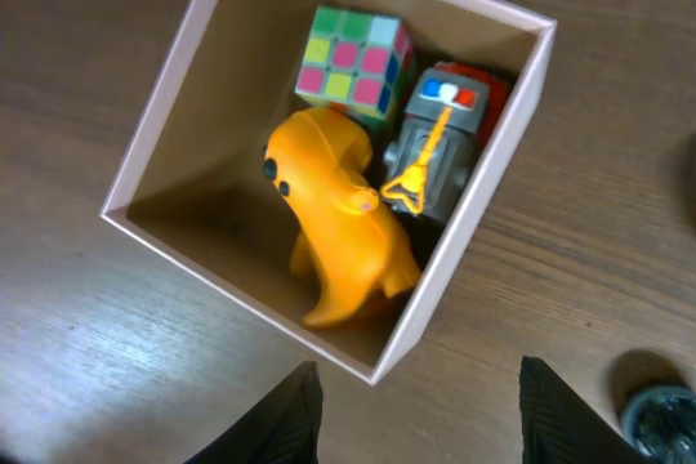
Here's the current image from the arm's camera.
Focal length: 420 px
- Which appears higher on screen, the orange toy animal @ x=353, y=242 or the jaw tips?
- the orange toy animal @ x=353, y=242
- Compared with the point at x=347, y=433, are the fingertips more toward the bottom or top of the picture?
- top
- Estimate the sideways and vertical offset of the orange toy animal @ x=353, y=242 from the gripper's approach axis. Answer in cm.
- 3.2 centimeters left; 3.4 centimeters down
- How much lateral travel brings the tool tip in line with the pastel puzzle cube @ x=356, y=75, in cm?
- 3.4 centimeters left
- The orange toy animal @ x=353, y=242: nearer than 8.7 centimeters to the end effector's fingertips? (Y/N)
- N
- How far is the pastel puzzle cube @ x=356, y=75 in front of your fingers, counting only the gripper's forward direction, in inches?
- 8.0 inches
